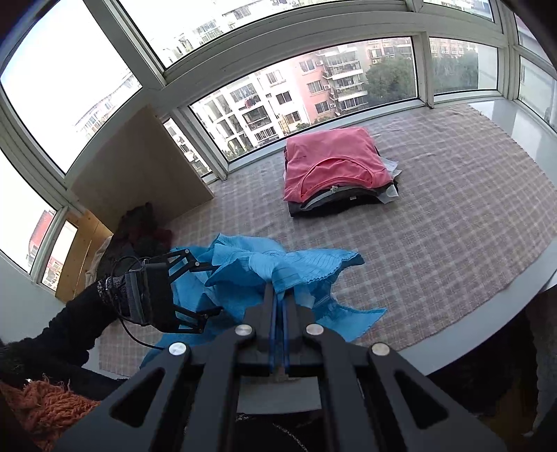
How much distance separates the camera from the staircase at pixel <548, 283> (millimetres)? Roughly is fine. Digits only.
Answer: Staircase not visible
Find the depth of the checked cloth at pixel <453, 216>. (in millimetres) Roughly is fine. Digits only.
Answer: 347
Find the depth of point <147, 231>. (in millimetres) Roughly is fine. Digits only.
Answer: 638
